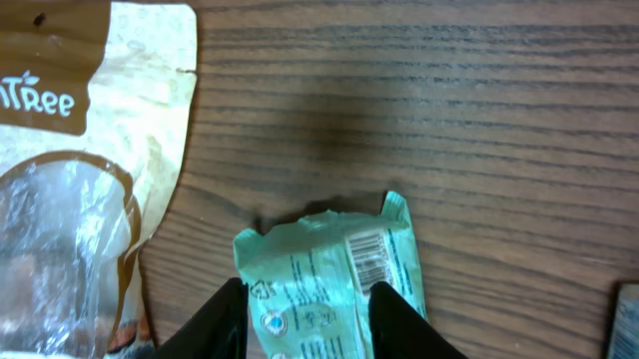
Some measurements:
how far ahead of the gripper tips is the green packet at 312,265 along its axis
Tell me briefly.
Roughly 0.024 meters.
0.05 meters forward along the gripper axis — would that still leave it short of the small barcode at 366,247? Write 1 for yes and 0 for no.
0
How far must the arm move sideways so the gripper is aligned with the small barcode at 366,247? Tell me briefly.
Probably 0.019 meters to the right.
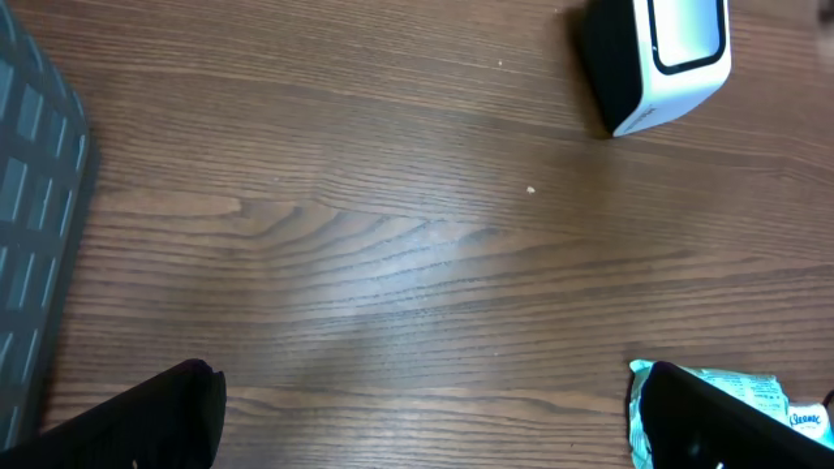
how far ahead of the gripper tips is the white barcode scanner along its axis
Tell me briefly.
Roughly 0.264 meters.
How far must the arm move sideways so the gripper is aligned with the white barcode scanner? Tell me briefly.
Probably 0.172 meters to the right.
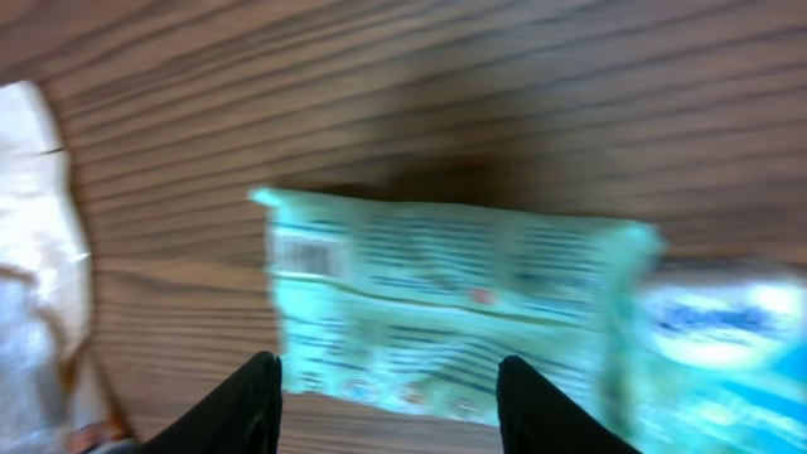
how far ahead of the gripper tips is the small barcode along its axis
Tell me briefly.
Roughly 0.050 meters.
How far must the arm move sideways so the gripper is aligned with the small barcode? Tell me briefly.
Probably 0.032 meters to the left.
